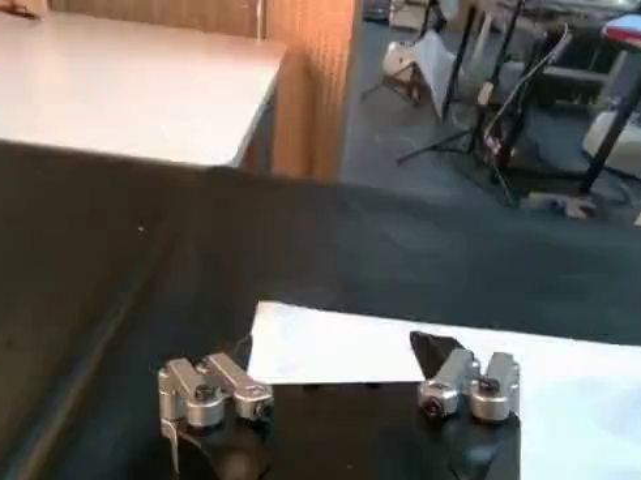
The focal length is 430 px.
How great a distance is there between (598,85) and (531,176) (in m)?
1.899

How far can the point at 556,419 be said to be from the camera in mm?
244

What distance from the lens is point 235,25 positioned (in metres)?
1.093

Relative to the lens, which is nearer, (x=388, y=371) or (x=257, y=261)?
(x=388, y=371)

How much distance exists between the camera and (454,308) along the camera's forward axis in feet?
1.018

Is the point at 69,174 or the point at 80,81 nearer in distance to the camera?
the point at 69,174

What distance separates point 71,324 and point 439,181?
2.202 meters

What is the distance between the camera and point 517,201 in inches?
86.20

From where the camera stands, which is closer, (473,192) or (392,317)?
(392,317)

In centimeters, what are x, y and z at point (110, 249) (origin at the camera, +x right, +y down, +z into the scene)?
(-15.7, 0.7, 31.9)

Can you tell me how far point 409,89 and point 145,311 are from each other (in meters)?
3.464

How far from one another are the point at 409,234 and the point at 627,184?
271.6 centimetres

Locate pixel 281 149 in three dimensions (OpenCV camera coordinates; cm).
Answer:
(-9.4, -21.8, 103.8)

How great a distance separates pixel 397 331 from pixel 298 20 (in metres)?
0.819

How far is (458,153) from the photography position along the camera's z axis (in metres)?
2.565

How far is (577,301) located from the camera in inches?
13.02

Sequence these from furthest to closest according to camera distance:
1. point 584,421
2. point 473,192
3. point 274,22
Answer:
point 473,192 > point 274,22 > point 584,421

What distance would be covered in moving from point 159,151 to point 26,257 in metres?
0.187

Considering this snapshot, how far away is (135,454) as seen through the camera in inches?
8.01

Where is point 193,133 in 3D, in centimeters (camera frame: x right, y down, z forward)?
(-14.6, -12.3, 49.6)

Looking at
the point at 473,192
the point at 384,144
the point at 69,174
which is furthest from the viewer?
the point at 384,144

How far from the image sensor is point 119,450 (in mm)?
204

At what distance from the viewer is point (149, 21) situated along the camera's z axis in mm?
1050
